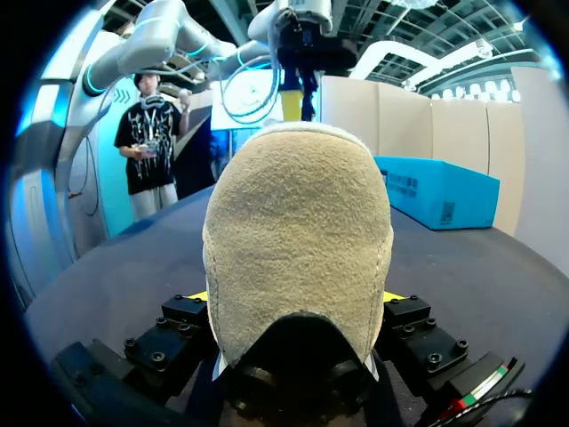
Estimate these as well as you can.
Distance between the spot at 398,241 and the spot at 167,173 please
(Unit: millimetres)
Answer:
1311 millimetres.
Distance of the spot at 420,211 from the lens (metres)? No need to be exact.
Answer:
0.35 metres.
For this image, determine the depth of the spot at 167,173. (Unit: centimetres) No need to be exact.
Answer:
101 centimetres.
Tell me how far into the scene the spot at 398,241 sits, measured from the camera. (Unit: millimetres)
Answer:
268 millimetres.
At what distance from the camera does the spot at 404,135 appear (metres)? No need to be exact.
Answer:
1.76 metres.
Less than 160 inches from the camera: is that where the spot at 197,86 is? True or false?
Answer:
True.
